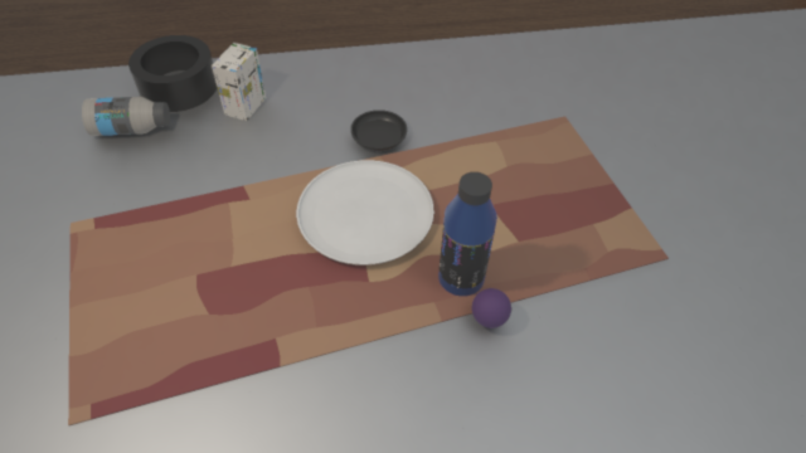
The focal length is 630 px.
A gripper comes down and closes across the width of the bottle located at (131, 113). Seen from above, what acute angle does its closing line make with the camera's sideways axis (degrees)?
84 degrees
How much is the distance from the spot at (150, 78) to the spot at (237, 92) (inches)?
4.7 inches
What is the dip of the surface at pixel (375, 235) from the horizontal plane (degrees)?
0 degrees
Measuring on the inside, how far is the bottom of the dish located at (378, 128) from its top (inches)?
0.4 inches
